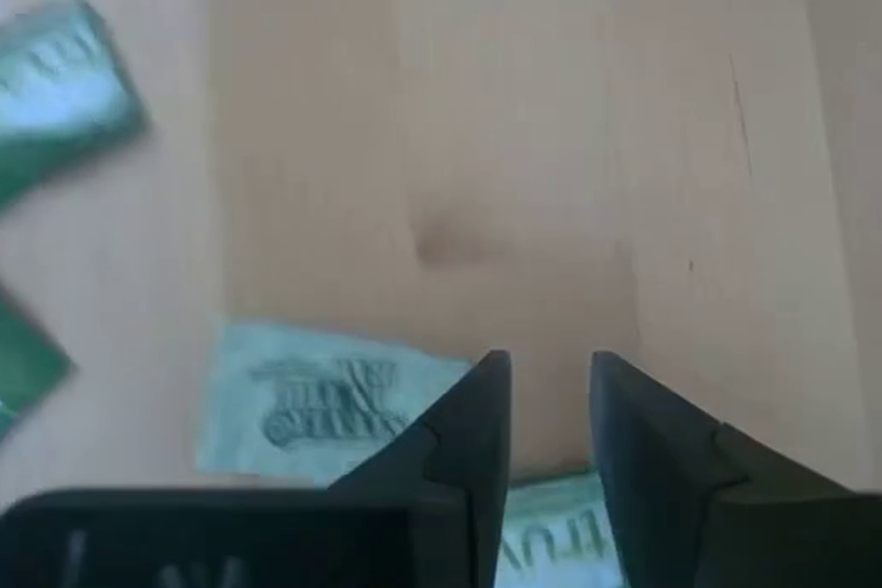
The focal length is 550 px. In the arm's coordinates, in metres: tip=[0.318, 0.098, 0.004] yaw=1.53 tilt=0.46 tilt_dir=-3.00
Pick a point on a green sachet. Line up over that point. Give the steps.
Green sachet: at (50, 99)
Where the gripper would land: (555, 380)
Error right in the picture ~ -0.118 m
Error up in the picture ~ 0.064 m
Picture right, in the arm's axes = (cos(yaw), sin(yaw)) = (cos(1.53), sin(1.53)) = (0.041, 0.999)
Picture up, in the arm's axes = (-sin(yaw), cos(yaw)) = (-0.999, 0.041)
Move = error right * picture right + error up * picture up = -0.118 * (0.041, 0.999) + 0.064 * (-0.999, 0.041) = (-0.069, -0.115) m
New position = tip + move = (0.318, 0.098) + (-0.069, -0.115) = (0.249, -0.017) m
Distance to move = sqrt((-0.069)**2 + (-0.115)**2) = 0.134 m
Lined up to begin with (within 0.02 m)? 0.134 >= 0.02, so no
